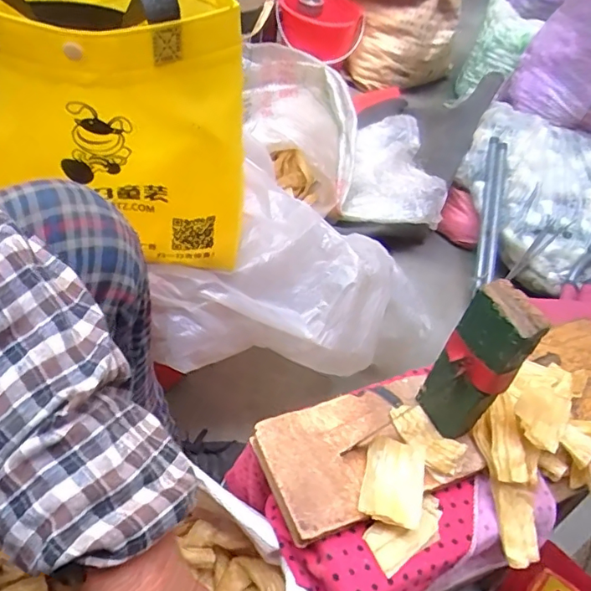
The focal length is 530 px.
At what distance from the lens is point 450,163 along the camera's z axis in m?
1.157

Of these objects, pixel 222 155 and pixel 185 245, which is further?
pixel 185 245

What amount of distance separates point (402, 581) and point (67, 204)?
31.2 cm

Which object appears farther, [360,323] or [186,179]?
[360,323]

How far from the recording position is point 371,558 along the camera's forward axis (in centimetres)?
31.4

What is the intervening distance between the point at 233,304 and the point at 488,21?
1308 mm

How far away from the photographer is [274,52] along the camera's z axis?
1.139m

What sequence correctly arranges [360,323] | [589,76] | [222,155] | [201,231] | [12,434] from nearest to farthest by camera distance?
[12,434] → [222,155] → [201,231] → [360,323] → [589,76]

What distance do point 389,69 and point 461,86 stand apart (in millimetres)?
275

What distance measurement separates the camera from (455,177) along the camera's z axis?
3.610 feet

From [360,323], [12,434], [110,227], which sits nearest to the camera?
[12,434]

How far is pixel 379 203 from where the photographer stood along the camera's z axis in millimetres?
1018

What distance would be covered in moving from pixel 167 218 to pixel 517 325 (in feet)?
1.049

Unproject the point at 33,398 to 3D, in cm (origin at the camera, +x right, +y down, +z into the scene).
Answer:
(-12.4, 4.8, 24.9)

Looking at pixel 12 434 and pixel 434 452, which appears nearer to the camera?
pixel 12 434

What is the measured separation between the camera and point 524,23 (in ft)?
4.395

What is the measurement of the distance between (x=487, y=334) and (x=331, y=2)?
1447mm

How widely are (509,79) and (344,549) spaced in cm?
127.7

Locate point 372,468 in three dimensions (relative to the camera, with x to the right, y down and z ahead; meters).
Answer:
(0.048, 0.107, 0.327)

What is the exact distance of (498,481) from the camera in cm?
34.2

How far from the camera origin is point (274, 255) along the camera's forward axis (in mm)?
583

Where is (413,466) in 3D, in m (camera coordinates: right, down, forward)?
(0.075, 0.108, 0.332)

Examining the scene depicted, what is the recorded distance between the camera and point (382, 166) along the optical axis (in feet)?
3.500
